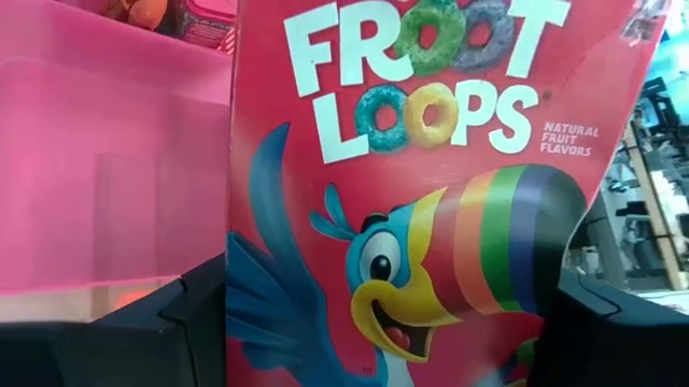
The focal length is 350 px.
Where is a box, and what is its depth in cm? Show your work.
Location: (409, 194)
Endpoints: (230, 193), (598, 193)
Apparent size = 598 − 230 = 368 px
Real size ≈ 6.3 cm
Distance from the camera = focal length × real size ÷ apparent size = 350 × 6.3 ÷ 368 = 6.0 cm
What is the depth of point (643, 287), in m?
2.404
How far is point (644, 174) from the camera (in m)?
2.273
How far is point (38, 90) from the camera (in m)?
0.264
